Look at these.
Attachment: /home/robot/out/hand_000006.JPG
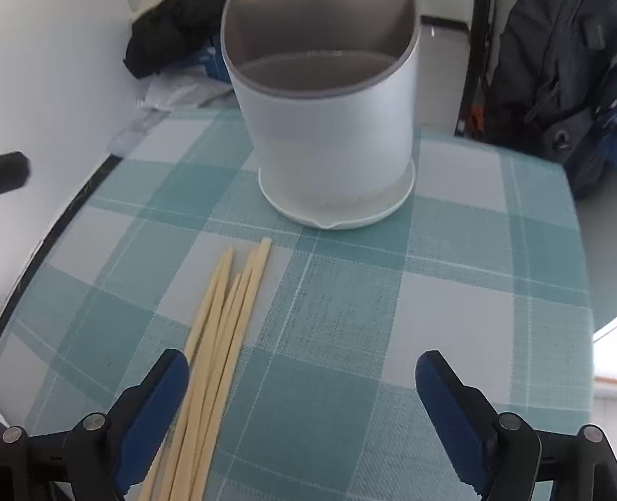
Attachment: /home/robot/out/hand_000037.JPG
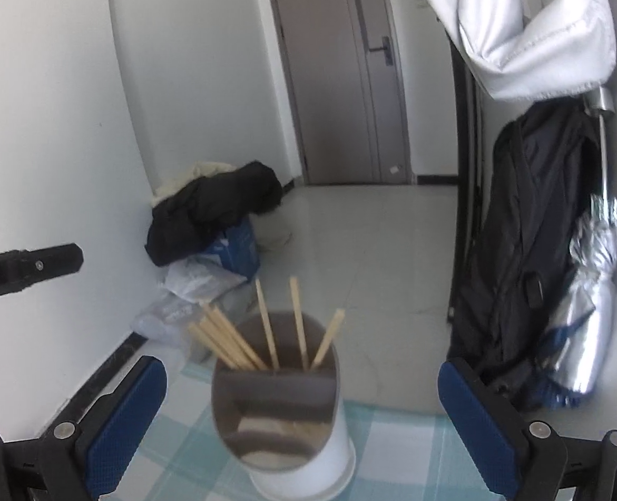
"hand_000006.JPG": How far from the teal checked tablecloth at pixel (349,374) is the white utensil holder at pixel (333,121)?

12.8 cm.

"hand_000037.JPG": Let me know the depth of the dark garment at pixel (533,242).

27.4 cm.

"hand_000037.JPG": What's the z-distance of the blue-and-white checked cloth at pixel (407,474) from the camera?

26.8 cm.

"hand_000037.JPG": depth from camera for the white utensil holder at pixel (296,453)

21.8 cm.

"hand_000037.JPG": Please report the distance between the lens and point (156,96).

118.8 cm.

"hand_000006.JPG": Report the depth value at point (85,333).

18.9 cm.

